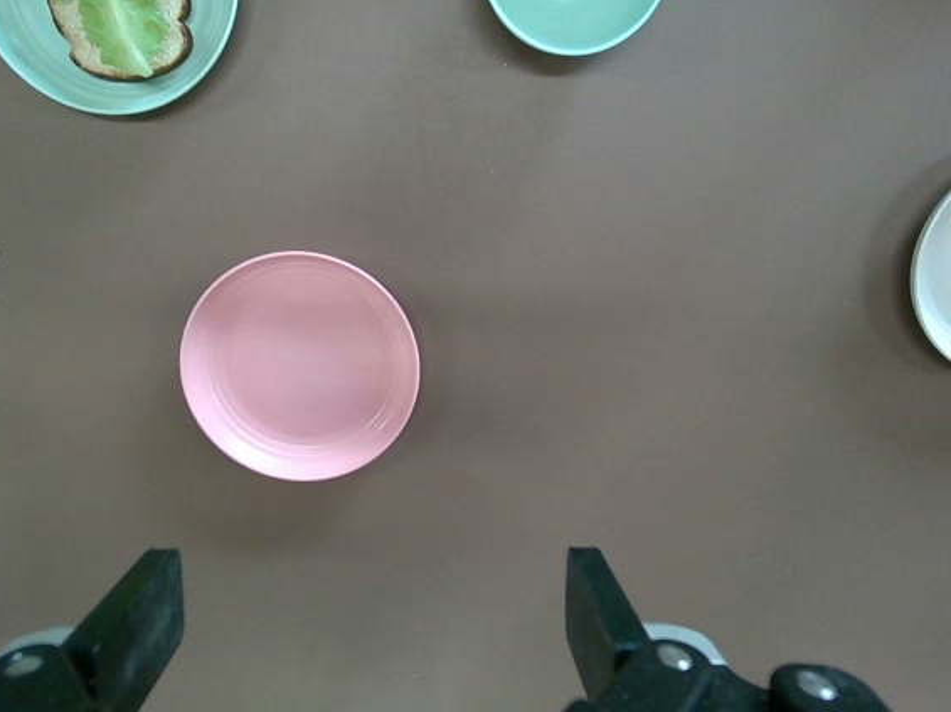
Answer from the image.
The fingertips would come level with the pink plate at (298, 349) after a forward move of 39.6cm.
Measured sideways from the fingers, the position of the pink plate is 9.2cm left.
